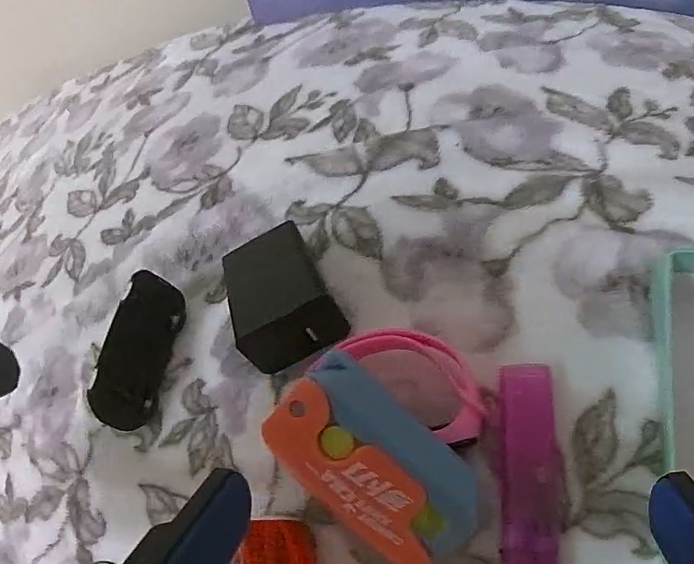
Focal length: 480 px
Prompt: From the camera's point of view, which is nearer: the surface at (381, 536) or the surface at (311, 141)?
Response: The surface at (381, 536)

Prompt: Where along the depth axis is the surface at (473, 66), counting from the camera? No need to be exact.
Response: 0.28 m

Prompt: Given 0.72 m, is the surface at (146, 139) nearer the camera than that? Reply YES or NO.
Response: YES

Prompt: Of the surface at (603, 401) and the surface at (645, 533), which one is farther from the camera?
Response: The surface at (603, 401)

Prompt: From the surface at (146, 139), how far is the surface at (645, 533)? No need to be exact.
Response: 0.40 m

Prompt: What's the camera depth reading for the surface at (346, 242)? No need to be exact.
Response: 0.23 m

